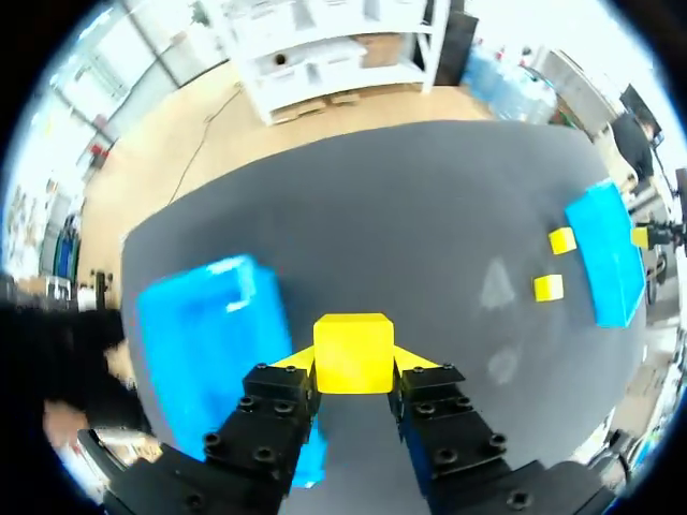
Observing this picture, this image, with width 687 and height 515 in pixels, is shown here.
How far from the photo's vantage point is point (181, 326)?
0.227 m

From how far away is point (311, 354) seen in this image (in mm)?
102

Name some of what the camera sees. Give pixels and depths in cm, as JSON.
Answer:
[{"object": "yellow cube", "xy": [352, 351], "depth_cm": 9.4}]

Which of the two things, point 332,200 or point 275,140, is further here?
point 275,140

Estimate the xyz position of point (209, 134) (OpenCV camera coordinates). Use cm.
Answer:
(-102.7, -91.0, 117.7)

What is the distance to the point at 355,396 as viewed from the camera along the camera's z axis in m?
0.211

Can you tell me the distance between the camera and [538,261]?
23.3 centimetres

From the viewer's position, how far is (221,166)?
1102mm

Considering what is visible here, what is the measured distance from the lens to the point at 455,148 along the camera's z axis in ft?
0.883

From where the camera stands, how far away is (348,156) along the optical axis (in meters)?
0.270

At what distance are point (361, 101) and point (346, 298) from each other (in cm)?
141.9

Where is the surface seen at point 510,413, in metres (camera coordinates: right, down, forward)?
(0.206, 0.199, 0.193)

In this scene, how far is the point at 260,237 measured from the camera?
25.1cm

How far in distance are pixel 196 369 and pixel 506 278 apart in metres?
0.407

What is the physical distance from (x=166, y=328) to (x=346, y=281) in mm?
234

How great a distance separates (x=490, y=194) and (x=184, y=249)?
0.428 m

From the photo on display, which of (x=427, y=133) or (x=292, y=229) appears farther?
(x=427, y=133)
